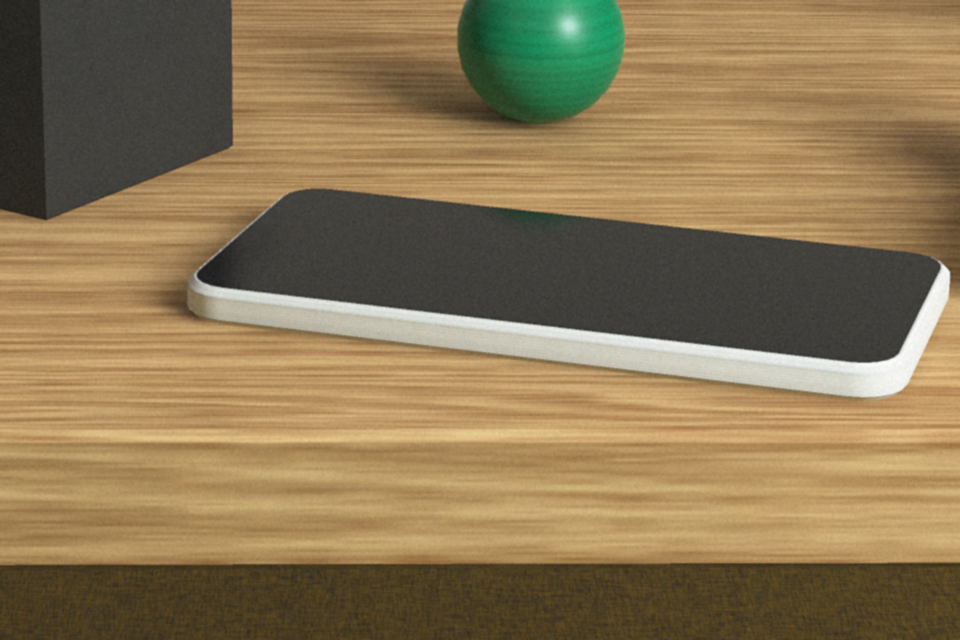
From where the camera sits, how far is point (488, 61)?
2.680ft

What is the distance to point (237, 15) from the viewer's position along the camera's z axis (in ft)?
3.05

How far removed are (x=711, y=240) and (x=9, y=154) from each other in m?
0.16

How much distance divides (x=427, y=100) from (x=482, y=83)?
35 millimetres

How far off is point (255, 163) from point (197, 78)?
2.5cm

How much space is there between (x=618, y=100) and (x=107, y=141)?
6.02 inches

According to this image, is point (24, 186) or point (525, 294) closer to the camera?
point (525, 294)

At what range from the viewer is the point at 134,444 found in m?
0.64

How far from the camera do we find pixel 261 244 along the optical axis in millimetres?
719

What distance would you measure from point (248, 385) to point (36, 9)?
126mm

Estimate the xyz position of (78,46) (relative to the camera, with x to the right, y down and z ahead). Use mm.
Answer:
(-92, -63, 753)

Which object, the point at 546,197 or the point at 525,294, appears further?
the point at 546,197

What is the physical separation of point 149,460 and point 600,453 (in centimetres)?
8.8

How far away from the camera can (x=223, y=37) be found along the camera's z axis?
79.9 cm

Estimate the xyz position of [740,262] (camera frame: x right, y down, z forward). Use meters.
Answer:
(0.057, -0.013, 0.713)

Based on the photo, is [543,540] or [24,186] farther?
[24,186]

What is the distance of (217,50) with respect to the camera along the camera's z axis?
79.8 centimetres

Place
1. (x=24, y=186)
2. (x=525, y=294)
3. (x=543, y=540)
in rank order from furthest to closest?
(x=24, y=186) > (x=525, y=294) > (x=543, y=540)

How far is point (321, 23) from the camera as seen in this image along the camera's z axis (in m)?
0.92

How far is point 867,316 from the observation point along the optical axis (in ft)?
2.24

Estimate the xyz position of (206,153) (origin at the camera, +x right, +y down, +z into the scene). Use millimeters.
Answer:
(-67, -41, 803)

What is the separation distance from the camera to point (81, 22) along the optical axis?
0.75 meters

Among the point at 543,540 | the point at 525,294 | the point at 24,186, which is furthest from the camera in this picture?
the point at 24,186
